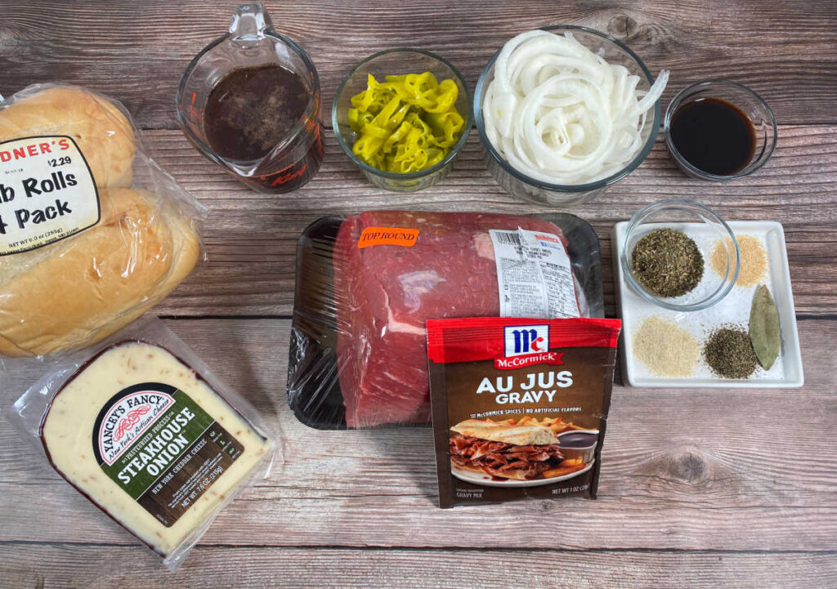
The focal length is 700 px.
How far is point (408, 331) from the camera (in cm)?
40.0
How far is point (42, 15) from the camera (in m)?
0.522
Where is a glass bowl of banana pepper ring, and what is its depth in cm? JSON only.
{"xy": [404, 117], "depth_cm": 44.9}
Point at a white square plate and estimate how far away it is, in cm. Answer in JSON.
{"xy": [715, 314], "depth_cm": 46.9}
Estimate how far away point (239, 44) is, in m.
0.450
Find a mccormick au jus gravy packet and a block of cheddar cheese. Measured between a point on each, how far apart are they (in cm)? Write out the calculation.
Mccormick au jus gravy packet: pixel (519, 407), depth ≈ 40.7 cm
Block of cheddar cheese: pixel (150, 443), depth ≈ 43.3 cm
Gap in the image plane ≈ 22.5 cm
Depth gap = 43.3 - 40.7 = 2.6 cm
Distance = sqrt(gap in the image plane^2 + depth gap^2) = sqrt(22.5^2 + 2.6^2) = 22.6 cm
